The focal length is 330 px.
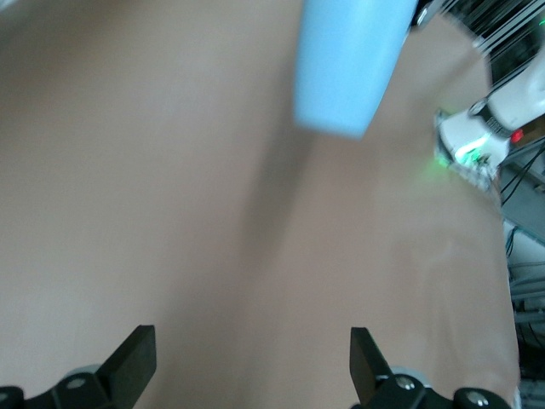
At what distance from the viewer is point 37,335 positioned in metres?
0.38

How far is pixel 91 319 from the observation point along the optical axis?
413mm

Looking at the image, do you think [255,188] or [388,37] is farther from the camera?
[255,188]

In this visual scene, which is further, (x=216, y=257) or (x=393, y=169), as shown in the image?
(x=393, y=169)

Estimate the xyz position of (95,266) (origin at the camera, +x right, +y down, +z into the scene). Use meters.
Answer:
(-0.239, 0.077, 0.436)

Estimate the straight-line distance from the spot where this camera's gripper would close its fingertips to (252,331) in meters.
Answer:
0.36

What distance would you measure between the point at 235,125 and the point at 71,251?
1.137ft

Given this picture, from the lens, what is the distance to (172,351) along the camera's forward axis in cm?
44.0

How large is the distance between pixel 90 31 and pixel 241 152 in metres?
0.33

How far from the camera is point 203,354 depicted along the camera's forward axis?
45.7 cm

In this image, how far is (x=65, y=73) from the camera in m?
0.51

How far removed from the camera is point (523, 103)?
2.738 ft

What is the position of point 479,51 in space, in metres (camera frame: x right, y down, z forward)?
(0.807, -0.620, 1.294)

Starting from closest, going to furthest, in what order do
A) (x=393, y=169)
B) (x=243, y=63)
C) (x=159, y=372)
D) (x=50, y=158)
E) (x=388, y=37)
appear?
1. (x=388, y=37)
2. (x=159, y=372)
3. (x=50, y=158)
4. (x=243, y=63)
5. (x=393, y=169)

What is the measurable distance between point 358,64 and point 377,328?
0.48m

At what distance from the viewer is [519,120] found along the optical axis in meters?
0.87

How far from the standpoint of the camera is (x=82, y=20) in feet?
1.84

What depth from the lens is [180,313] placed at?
0.46m

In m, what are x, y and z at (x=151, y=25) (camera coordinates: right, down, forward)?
(-0.236, -0.346, 0.622)

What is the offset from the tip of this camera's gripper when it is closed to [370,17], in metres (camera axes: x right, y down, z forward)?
(0.091, -0.223, 0.112)

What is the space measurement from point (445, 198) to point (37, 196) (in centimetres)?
85.8

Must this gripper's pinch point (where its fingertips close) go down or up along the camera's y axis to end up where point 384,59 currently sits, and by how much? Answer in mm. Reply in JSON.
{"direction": "up", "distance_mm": 198}

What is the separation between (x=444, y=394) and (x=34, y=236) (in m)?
0.73

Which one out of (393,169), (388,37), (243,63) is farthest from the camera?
(393,169)

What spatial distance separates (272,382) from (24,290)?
34.8 centimetres

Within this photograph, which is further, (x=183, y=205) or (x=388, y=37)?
(x=183, y=205)

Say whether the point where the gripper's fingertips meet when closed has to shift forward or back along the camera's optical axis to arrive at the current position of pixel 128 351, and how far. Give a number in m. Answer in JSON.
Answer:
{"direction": "back", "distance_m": 0.039}
